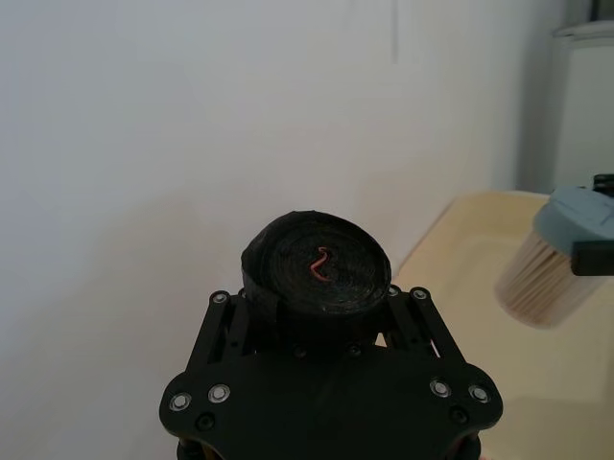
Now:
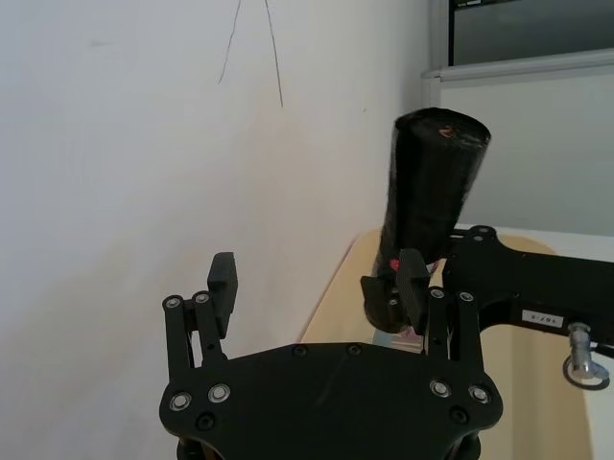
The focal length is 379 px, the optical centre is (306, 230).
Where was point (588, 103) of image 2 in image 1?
out of view
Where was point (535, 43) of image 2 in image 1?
out of view
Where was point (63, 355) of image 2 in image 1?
[207, 249]
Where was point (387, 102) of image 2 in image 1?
[504, 63]
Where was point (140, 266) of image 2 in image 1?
[263, 193]
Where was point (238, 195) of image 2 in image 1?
[345, 144]
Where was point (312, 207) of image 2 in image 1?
[412, 165]
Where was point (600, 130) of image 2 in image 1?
out of view
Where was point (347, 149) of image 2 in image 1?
[454, 112]
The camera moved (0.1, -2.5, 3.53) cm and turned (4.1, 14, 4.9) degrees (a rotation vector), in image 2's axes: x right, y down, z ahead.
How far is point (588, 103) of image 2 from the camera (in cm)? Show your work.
Match in image 1: out of view, so can't triangulate
Depth by eye: about 78.0 cm
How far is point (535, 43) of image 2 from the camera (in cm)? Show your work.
Match in image 1: out of view, so can't triangulate
Depth by eye: about 100.8 cm
